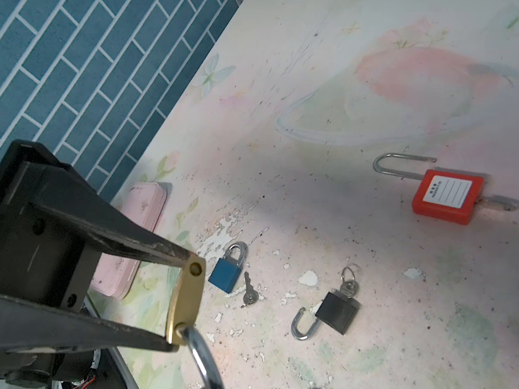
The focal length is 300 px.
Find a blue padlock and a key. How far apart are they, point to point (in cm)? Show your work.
Blue padlock: at (227, 270), depth ≈ 39.9 cm
Key: at (250, 296), depth ≈ 37.5 cm
Gap across the image ≈ 4.0 cm
Depth gap = 39.9 - 37.5 = 2.4 cm
Total distance = sqrt(gap across the image^2 + depth gap^2) = sqrt(4.0^2 + 2.4^2) = 4.7 cm
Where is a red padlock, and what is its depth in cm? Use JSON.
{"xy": [446, 198], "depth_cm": 27.7}
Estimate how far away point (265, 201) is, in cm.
42.3
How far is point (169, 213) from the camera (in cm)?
53.6
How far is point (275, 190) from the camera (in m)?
0.421
